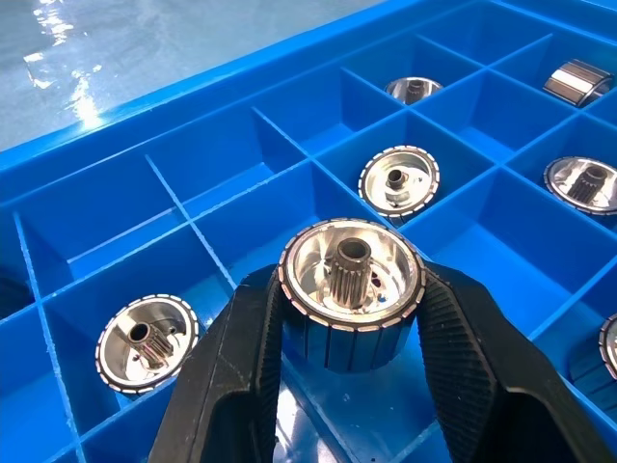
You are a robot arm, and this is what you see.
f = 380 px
**Question:** Can you estimate how far the metal rollers near column 352, row 271 is from the point at column 119, row 46?
**Answer:** 37.9 cm

**Question:** At what distance from the camera does the metal rollers near column 352, row 271 appear?
**Answer:** 8.4 cm

**Question:** Based on this photo, what's the distance between the point at column 462, row 258 and the point at column 346, row 287?
**Answer:** 9.6 cm

**Question:** So is the point at column 462, row 258 further from the camera than 40 cm, would you say?
**Answer:** no

**Question:** How far off is the point at column 119, row 46 from whoever took this picture?
**Answer:** 35.8 cm

